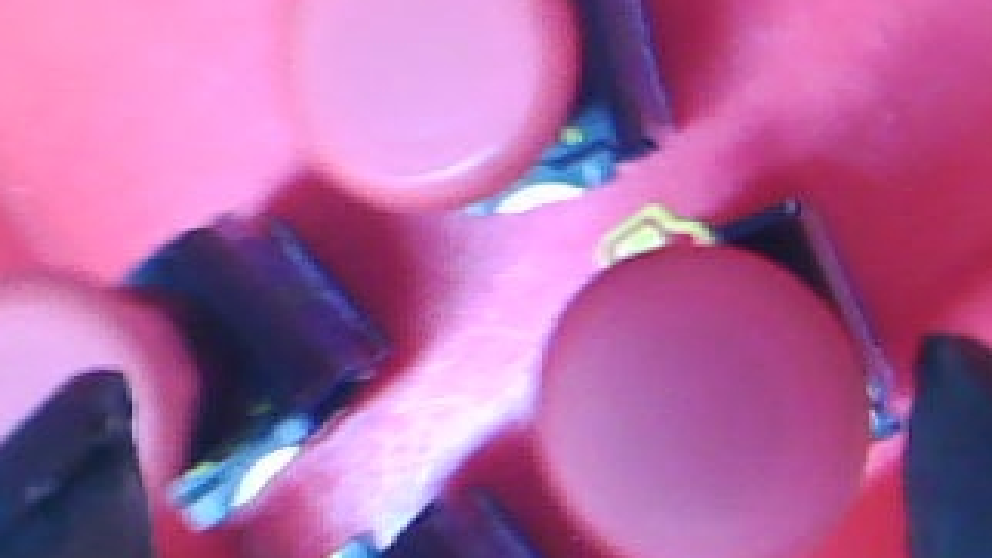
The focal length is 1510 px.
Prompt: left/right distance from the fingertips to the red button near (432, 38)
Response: left by 1.2 cm

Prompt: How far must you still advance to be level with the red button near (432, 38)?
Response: approx. 6.9 cm

